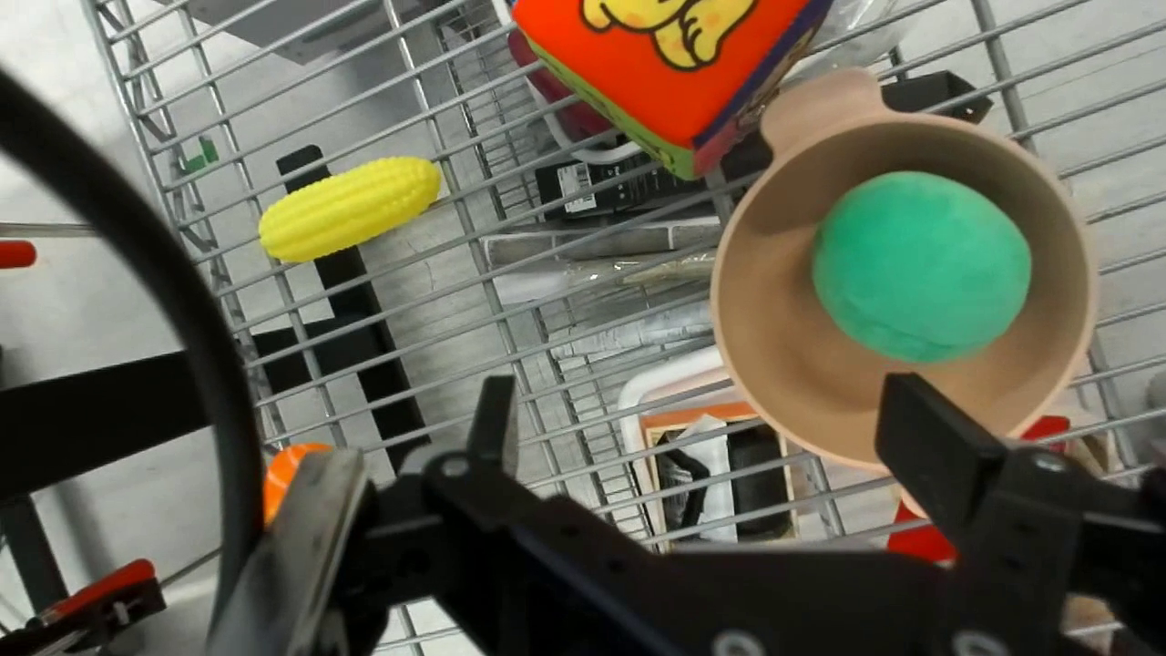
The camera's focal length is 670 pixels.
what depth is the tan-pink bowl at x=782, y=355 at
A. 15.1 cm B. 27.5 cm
B. 27.5 cm
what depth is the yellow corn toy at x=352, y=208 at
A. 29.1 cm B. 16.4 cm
A. 29.1 cm
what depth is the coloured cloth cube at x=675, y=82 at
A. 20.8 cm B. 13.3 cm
A. 20.8 cm
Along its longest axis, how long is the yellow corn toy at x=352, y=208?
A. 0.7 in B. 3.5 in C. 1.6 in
B. 3.5 in
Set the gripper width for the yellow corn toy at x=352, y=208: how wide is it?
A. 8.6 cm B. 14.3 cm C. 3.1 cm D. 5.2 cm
C. 3.1 cm
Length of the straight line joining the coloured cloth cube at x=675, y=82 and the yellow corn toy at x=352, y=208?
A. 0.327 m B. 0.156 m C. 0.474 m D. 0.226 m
B. 0.156 m
